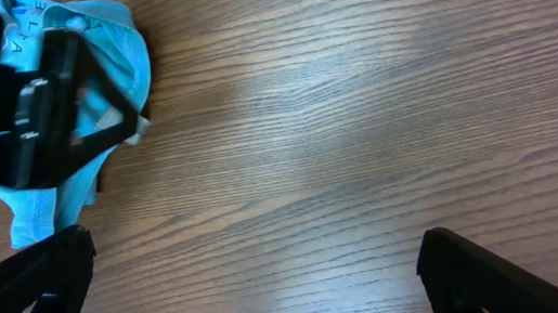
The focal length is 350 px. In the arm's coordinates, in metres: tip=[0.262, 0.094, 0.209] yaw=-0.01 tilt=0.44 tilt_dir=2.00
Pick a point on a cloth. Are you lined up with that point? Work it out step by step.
Cloth: pixel (46, 209)
Where the gripper would land: (305, 148)
Error right in the image ≈ -0.200 m
Error up in the image ≈ -0.047 m
Image right, in the arm's axes = (cos(yaw), sin(yaw)) = (cos(-0.01), sin(-0.01)) = (1.000, -0.010)
Image up, in the arm's axes = (-sin(yaw), cos(yaw)) = (0.010, 1.000)
Move = error right * image right + error up * image up = -0.200 * (1.000, -0.010) + (-0.047) * (0.010, 1.000) = (-0.200, -0.045) m
Target = tip + move = (0.262, 0.094) + (-0.200, -0.045) = (0.062, 0.049) m
Distance to move = sqrt((-0.200)^2 + (-0.045)^2) = 0.205 m
Lined up (within 0.02 m)? 0.205 >= 0.02, so no
